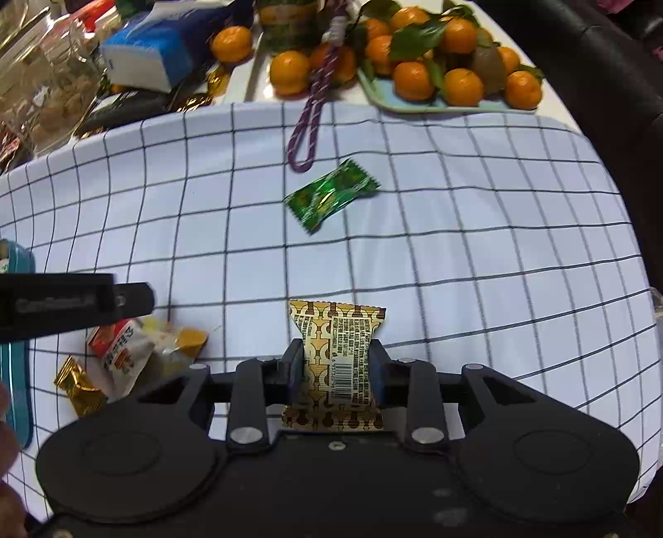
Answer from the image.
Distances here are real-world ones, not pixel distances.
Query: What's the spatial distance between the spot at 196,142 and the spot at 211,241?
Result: Roughly 0.090 m in a straight line.
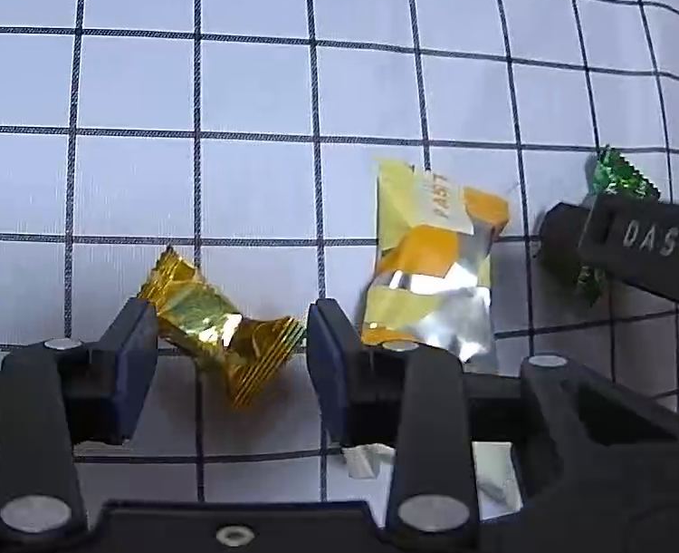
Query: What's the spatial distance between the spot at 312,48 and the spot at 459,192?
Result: Roughly 0.073 m in a straight line.
